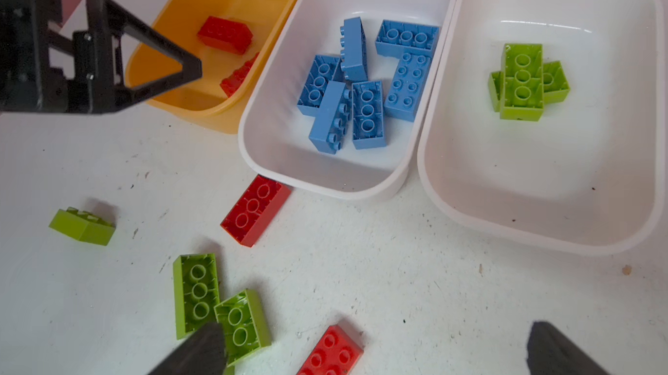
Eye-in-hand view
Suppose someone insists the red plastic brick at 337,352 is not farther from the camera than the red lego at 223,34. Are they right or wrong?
right
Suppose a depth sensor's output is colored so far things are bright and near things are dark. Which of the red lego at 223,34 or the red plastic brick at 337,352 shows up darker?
the red plastic brick
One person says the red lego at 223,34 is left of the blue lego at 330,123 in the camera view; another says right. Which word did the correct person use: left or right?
left
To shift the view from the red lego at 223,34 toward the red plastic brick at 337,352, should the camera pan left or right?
right
